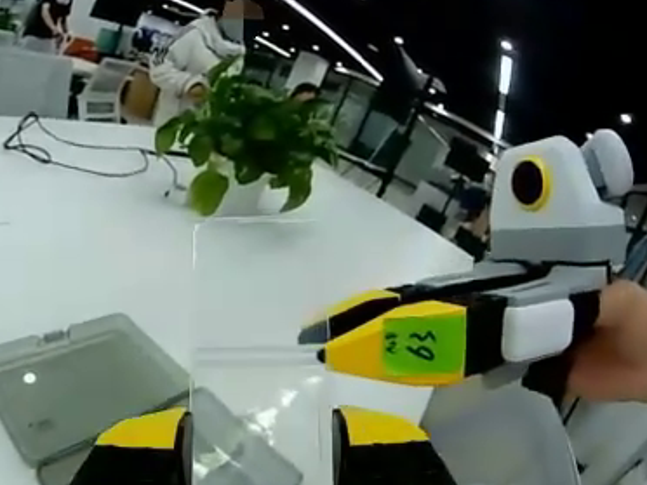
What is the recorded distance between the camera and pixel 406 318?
11.7 cm

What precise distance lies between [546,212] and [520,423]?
252 millimetres

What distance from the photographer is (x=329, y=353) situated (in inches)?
4.68

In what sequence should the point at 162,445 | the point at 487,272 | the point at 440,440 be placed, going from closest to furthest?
the point at 162,445, the point at 487,272, the point at 440,440

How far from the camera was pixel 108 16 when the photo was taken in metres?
2.553

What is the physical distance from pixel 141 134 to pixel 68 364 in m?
1.003

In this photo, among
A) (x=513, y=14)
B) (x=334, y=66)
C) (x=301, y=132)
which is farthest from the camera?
(x=334, y=66)

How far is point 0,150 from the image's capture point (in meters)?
0.524

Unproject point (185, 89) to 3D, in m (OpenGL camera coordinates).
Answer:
(-0.537, 0.627, -1.312)

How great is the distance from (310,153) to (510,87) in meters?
4.724

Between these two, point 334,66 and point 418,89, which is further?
point 334,66

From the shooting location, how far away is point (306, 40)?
16.874ft

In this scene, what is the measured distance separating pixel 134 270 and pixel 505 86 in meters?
5.079

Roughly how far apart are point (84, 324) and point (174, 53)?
141.5 centimetres

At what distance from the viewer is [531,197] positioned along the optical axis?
6.59 inches

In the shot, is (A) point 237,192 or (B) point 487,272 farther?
(A) point 237,192

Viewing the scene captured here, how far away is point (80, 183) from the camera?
22.41 inches

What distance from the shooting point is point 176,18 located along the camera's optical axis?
14.702ft

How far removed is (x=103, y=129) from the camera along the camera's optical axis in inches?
36.55

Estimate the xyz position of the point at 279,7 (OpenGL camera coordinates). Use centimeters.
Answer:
(-51.6, 353.8, -468.1)

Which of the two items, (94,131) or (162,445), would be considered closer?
(162,445)

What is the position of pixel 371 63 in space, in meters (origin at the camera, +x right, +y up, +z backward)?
(0.811, 2.687, -5.063)

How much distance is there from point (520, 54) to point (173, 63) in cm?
387.8
